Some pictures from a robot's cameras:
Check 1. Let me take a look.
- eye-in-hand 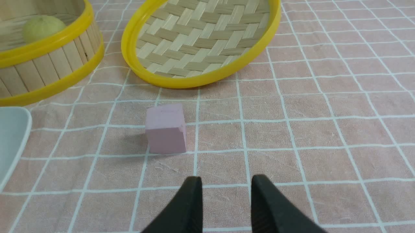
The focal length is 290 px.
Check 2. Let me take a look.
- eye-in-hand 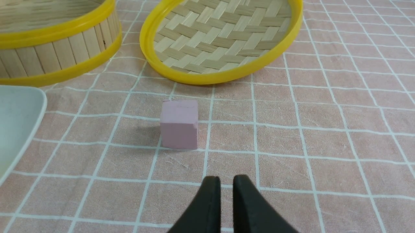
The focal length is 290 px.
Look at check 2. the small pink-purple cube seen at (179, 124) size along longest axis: 2 in
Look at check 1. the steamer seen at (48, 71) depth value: 14 in
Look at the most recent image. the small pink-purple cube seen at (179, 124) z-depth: 10 in
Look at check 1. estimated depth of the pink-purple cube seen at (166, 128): 10 in
